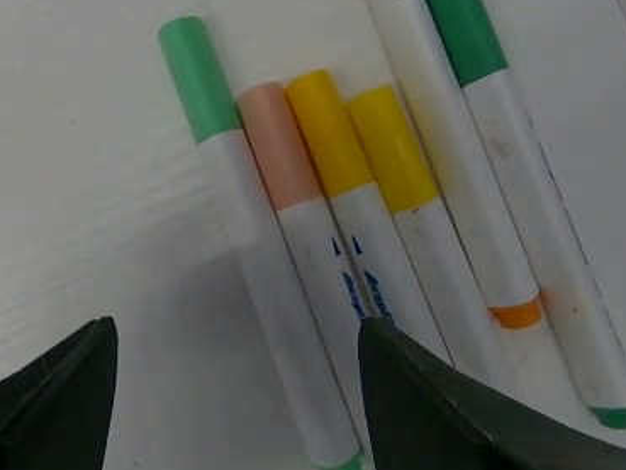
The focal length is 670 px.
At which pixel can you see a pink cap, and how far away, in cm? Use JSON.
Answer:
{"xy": [272, 139], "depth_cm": 16.1}

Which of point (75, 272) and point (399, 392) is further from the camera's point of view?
point (75, 272)

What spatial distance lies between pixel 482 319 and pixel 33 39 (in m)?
0.135

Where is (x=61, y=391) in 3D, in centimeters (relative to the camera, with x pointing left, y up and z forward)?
(3.8, -2.4, 9.8)

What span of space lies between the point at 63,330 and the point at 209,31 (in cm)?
8.6

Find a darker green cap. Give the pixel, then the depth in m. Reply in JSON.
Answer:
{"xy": [463, 16], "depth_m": 0.161}

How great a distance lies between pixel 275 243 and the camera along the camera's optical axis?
171mm

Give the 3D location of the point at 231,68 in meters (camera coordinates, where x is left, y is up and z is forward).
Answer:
(0.021, 0.042, 0.169)

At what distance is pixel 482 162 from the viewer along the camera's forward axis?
6.51 inches

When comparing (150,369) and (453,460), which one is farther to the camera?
(150,369)

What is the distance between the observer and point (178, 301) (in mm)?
171

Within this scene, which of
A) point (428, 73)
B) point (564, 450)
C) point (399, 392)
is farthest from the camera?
point (428, 73)

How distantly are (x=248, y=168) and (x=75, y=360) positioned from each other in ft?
0.239

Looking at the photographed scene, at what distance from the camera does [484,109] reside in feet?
0.542

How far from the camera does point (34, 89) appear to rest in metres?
0.166

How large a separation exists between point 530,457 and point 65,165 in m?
0.134

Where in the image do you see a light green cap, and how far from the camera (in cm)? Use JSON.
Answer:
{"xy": [185, 56], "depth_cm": 15.9}

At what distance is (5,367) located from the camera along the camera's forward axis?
0.556 ft

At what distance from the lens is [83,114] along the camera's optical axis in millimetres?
167

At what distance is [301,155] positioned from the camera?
16.2 cm
